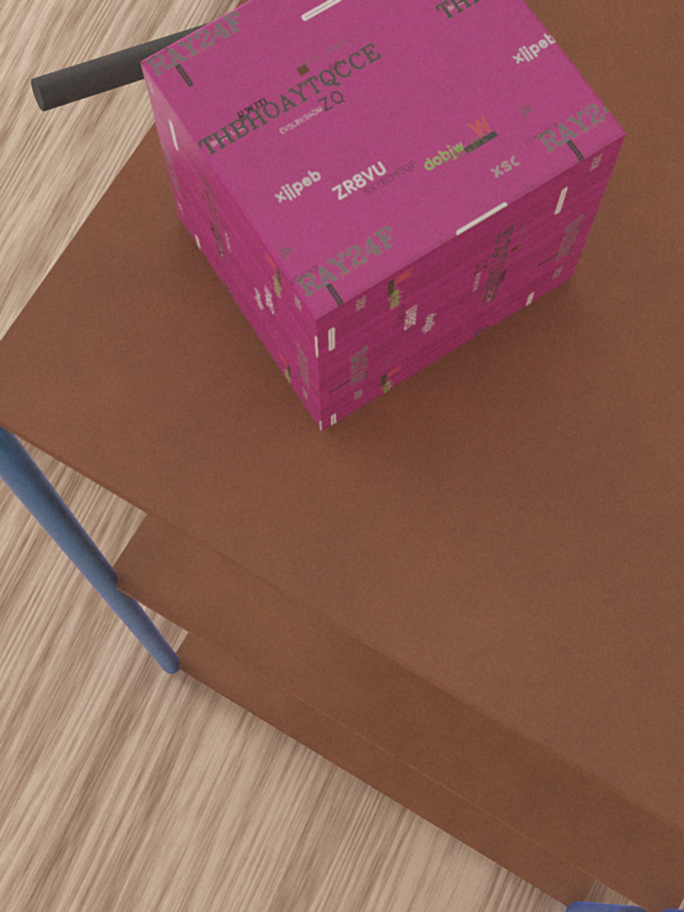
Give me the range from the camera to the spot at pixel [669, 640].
Depth: 43.1cm.
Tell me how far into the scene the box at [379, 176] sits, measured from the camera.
Around 36.9cm.
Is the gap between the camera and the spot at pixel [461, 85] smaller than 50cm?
yes
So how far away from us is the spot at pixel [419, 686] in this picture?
Looks like 70.8cm.
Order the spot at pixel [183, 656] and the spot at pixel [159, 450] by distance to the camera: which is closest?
That would be the spot at pixel [159, 450].
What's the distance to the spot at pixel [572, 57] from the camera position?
That's 48.3cm.
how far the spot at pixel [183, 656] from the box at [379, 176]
Looks like 66.7cm.
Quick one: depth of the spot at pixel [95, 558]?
That's 66.3cm.
